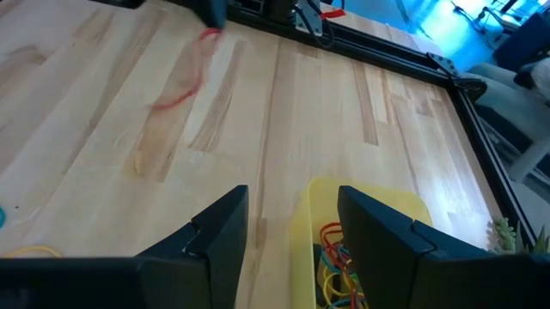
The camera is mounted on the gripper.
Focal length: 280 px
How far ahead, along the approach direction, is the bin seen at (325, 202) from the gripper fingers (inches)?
5.8 in
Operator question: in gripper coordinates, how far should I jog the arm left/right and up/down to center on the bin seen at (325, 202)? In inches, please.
1.6 in right; 3.5 in down
